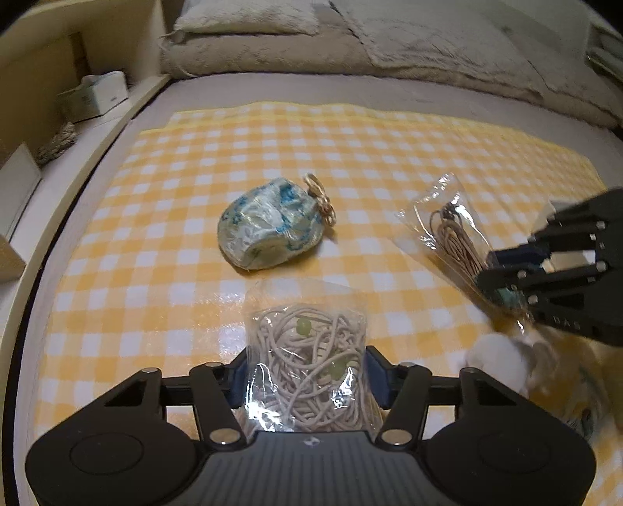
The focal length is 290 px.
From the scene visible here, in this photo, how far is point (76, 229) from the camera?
241 millimetres

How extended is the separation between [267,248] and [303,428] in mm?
134

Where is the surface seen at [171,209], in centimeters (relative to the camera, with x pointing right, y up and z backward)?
(-14.2, 7.5, -26.4)

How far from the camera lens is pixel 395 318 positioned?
8.25 inches

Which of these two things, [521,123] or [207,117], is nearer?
[207,117]

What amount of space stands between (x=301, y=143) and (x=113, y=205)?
0.250m

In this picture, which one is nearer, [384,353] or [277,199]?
[384,353]

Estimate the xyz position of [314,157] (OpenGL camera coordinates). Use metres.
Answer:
(0.004, 0.156, -0.339)

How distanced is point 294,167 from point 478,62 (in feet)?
2.680

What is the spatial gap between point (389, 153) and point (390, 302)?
249 mm

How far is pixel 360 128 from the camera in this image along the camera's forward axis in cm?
39.9

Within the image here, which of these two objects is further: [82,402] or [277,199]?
[277,199]

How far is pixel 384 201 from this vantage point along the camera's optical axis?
0.299 meters

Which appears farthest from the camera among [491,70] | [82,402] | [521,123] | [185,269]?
[491,70]

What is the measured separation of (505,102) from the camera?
1.983 feet

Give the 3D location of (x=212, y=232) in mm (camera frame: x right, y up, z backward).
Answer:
(-88, 45, -247)

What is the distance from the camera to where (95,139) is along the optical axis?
330 millimetres

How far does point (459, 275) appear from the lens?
0.794 feet

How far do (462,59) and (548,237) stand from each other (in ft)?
2.685

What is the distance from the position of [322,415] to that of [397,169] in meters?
0.319

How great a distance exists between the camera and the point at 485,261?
206 mm

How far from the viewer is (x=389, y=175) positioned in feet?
1.090

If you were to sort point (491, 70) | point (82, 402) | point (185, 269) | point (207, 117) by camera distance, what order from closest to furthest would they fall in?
point (82, 402)
point (185, 269)
point (207, 117)
point (491, 70)
